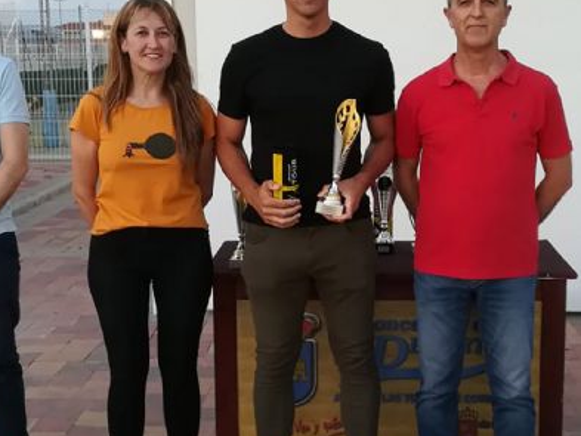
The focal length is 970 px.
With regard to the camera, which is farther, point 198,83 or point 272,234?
point 198,83

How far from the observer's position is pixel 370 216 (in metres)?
3.06

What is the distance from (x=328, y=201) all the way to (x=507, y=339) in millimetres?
743

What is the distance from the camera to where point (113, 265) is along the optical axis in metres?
2.92

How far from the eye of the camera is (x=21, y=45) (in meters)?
13.3

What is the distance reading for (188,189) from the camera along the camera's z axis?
297 cm

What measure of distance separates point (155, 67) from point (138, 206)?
16.5 inches

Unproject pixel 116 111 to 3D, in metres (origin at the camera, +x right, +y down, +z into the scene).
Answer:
(-0.53, -0.32, 2.91)

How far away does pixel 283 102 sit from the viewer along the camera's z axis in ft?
9.34

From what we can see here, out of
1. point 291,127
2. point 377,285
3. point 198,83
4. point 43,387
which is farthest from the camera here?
point 198,83

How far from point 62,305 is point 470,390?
3.38 meters

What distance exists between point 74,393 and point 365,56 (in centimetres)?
240

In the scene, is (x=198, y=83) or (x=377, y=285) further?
(x=198, y=83)

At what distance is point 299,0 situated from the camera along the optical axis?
281 cm

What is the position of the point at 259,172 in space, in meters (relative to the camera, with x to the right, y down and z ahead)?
(-0.10, -0.14, 2.97)

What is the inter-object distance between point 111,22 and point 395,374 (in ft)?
5.19

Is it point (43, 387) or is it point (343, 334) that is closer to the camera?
point (343, 334)

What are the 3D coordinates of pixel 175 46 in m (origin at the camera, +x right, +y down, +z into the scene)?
(-0.35, -0.52, 2.94)

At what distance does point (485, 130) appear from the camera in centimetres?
287

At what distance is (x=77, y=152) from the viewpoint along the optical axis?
2.94 m

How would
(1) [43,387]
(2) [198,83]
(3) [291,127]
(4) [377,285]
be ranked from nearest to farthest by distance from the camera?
(3) [291,127] < (4) [377,285] < (1) [43,387] < (2) [198,83]

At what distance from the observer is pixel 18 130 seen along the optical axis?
3090mm

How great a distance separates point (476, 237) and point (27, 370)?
279 cm
